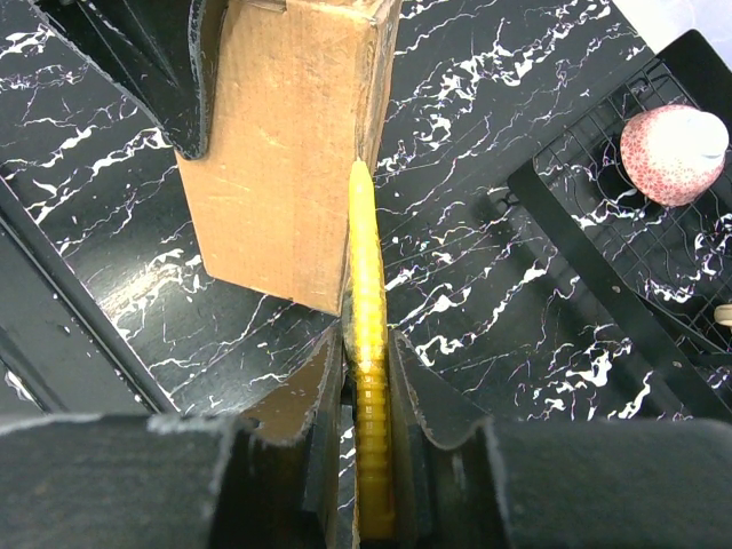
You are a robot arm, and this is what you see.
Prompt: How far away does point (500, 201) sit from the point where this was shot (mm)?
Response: 490 mm

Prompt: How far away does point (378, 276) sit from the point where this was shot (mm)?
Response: 130 mm

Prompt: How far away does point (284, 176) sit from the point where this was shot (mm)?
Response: 211 mm

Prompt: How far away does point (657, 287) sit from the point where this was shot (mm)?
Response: 512 mm

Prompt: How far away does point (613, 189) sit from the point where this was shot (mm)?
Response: 524 mm

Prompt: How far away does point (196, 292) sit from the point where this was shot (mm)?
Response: 409 mm

